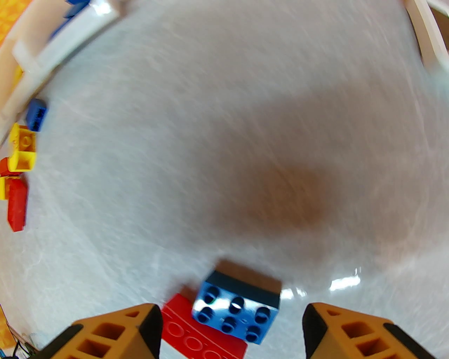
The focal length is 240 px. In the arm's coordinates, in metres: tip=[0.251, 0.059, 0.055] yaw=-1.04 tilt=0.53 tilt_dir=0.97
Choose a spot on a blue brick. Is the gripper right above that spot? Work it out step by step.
Blue brick: pixel (228, 304)
Going straight down, the gripper lands at: (250, 270)
Error right in the image ≈ -0.010 m
Error up in the image ≈ -0.017 m
Image right, in the arm's axes = (cos(yaw), sin(yaw)) = (cos(-1.04), sin(-1.04)) = (0.506, -0.862)
Image up, in the arm's axes = (-sin(yaw), cos(yaw)) = (0.862, 0.506)
Move = error right × image right + error up × image up = -0.010 × (0.506, -0.862) + (-0.017) × (0.862, 0.506) = (-0.020, 0.000) m
Goal = tip + move = (0.251, 0.059) + (-0.020, 0.000) = (0.231, 0.059) m
Length of the move = √((-0.020)² + 0.000²) = 0.02000 m
Lined up (within 0.02 m)? 0.02000 ≥ 0.02, so no
